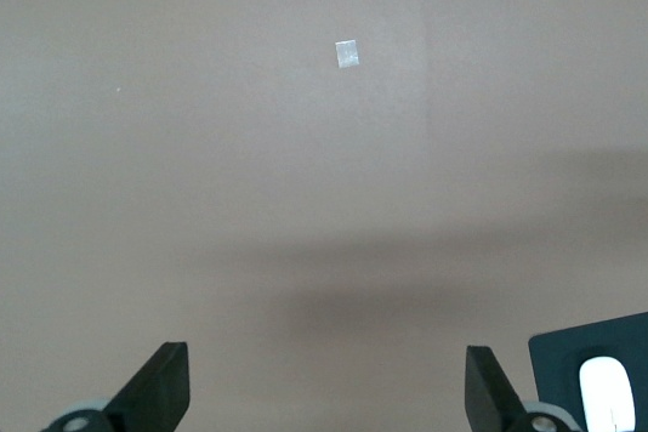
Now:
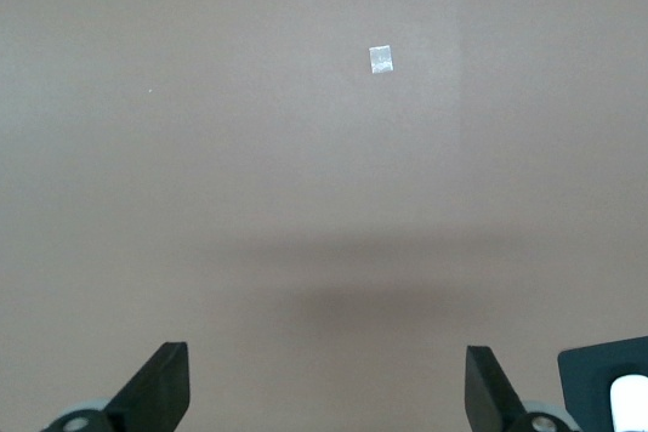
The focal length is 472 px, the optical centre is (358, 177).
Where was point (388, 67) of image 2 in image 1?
[355, 61]
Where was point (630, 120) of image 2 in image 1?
[592, 109]
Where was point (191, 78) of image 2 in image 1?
[159, 76]
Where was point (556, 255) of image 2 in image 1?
[524, 242]
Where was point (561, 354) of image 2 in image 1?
[531, 339]
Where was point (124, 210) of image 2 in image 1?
[96, 209]
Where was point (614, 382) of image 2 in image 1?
[583, 365]
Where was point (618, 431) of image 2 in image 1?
[588, 412]
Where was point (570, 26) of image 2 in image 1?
[531, 17]
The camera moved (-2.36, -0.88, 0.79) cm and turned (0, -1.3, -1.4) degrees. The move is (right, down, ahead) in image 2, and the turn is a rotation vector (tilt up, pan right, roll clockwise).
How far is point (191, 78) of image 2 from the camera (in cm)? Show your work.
In image 1: (159, 76)
Lens distortion: small
Corrected for the turn = (159, 76) rotated by (0, 1.3, 1.4) degrees = (174, 72)
Parallax in x = 174 - 191 = -17 px
Pixels from centre = 174 - 358 = -184 px
Depth = (focal length * move right - pixels from centre * move ahead) / parallax = (472 * (-2.36) - (-184) * 0.79) / (-17) = (-1113.92 - (-145.36)) / (-17) = -968.56 / (-17) = 57.0 cm
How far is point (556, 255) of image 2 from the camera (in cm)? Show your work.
In image 1: (524, 242)
Lens distortion: small
Corrected for the turn = (524, 242) rotated by (0, 1.3, 1.4) degrees = (534, 247)
Parallax in x = 534 - 556 = -22 px
Pixels from centre = 534 - 358 = 176 px
Depth = (focal length * move right - pixels from centre * move ahead) / parallax = (472 * (-2.36) - 176 * 0.79) / (-22) = (-1113.92 - 139.04) / (-22) = -1252.96 / (-22) = 57.0 cm
